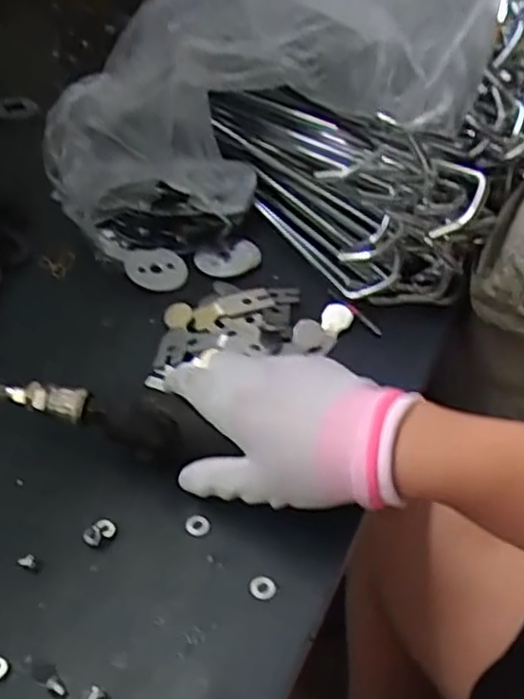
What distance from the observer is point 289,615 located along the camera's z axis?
32.5 centimetres

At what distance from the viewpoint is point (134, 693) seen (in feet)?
0.975

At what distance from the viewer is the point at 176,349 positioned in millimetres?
482

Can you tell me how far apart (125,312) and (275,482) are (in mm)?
237

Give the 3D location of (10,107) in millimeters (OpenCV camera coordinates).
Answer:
(-263, -247, 794)

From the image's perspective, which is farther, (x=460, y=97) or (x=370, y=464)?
(x=460, y=97)

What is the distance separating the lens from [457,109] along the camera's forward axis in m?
0.529

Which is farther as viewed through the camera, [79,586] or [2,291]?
[2,291]

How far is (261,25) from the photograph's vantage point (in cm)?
53.5

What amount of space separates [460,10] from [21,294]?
14.38 inches

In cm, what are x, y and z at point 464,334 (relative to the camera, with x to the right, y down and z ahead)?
(16.1, -0.9, 53.8)

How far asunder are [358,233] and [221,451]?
27.2 centimetres

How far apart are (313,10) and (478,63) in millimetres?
126

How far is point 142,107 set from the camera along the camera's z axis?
57.8cm

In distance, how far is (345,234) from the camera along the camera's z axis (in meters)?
0.575

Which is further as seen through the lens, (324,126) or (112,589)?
(324,126)

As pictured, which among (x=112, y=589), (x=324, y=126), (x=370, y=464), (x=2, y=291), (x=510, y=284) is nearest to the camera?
(x=370, y=464)

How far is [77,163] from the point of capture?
0.587m

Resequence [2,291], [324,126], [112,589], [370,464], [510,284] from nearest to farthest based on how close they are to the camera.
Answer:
[370,464]
[112,589]
[510,284]
[2,291]
[324,126]

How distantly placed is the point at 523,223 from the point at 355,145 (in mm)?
167

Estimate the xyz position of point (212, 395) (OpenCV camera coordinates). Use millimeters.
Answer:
(-26, 27, 371)

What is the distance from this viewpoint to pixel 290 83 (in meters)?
0.579

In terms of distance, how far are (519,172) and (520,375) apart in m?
0.205
